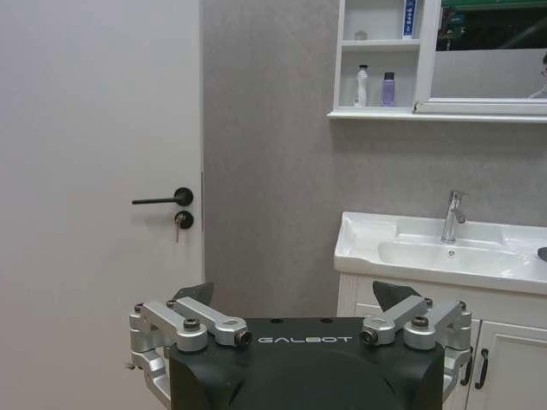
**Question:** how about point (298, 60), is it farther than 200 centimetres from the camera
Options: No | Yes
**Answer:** No

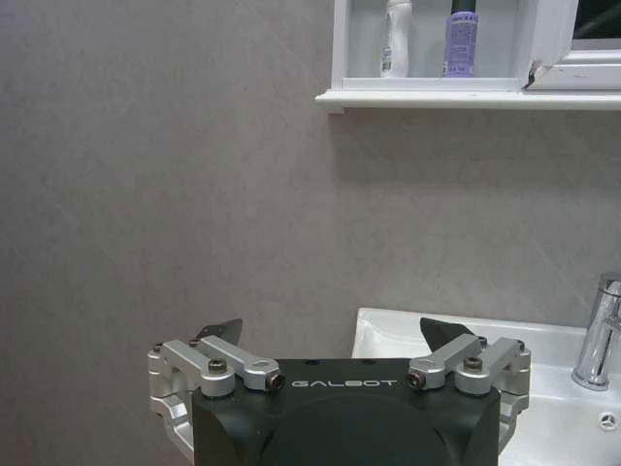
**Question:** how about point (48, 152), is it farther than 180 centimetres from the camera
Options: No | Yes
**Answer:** No

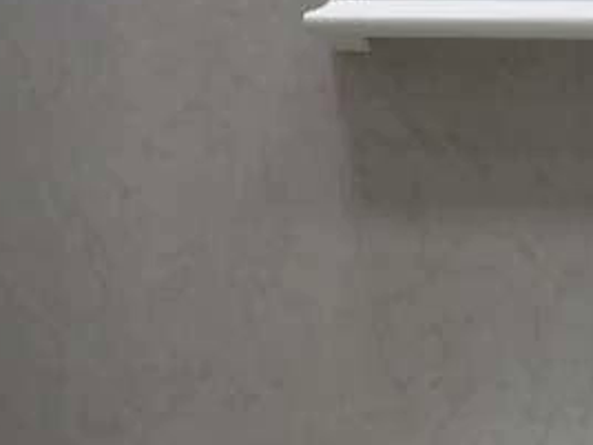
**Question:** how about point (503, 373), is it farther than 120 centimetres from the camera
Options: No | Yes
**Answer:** No

